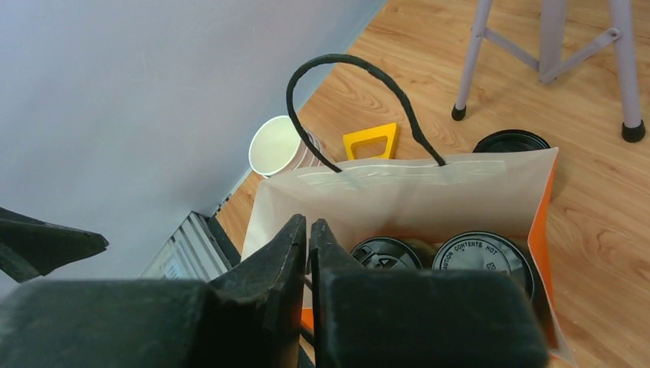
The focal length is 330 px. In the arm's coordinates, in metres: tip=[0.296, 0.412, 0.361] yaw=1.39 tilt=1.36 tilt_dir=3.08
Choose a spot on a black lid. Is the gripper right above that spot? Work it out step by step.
Black lid: at (513, 139)
Going straight down, the gripper lands at: (452, 299)
Offset right in the picture ≈ 0.110 m
Offset up in the picture ≈ 0.176 m
Picture right, in the arm's axes = (cos(yaw), sin(yaw)) = (cos(1.39), sin(1.39)) = (0.180, 0.984)
Picture up, in the arm's axes = (-sin(yaw), cos(yaw)) = (-0.984, 0.180)
Move = offset right × picture right + offset up × picture up = 0.110 × (0.180, 0.984) + 0.176 × (-0.984, 0.180) = (-0.153, 0.140) m
Target = tip + move = (0.296, 0.412) + (-0.153, 0.140) = (0.143, 0.552) m
Length of the move = √((-0.153)² + 0.140²) = 0.207 m
Lined up (within 0.02 m)? 0.207 ≥ 0.02, so no
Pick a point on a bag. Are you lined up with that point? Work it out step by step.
Bag: at (425, 199)
Going straight down, the gripper lands at: (452, 299)
Offset right in the picture ≈ 0.025 m, ignoring height (the point only appears left of the landing spot because of the viewpoint)
Offset up in the picture ≈ 0.056 m
Picture right, in the arm's axes = (cos(yaw), sin(yaw)) = (cos(1.39), sin(1.39)) = (0.180, 0.984)
Picture up, in the arm's axes = (-sin(yaw), cos(yaw)) = (-0.984, 0.180)
Move = offset right × picture right + offset up × picture up = 0.025 × (0.180, 0.984) + 0.056 × (-0.984, 0.180) = (-0.051, 0.035) m
Target = tip + move = (0.296, 0.412) + (-0.051, 0.035) = (0.245, 0.447) m
Length of the move = √((-0.051)² + 0.035²) = 0.062 m
Lined up (within 0.02 m)? 0.062 ≥ 0.02, so no
